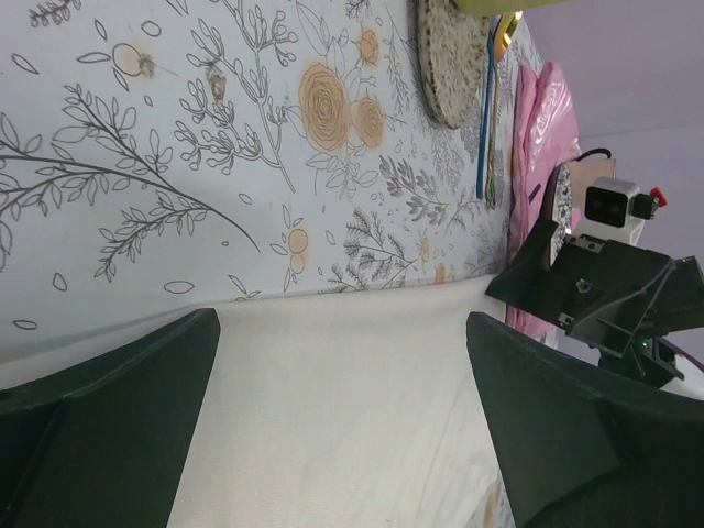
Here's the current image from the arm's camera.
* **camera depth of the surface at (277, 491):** 7.5 in
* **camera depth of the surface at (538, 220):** 18.3 in
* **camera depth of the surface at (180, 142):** 5.6 in
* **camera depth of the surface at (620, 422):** 2.6 in
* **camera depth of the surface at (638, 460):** 2.5 in
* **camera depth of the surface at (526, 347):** 4.2 in
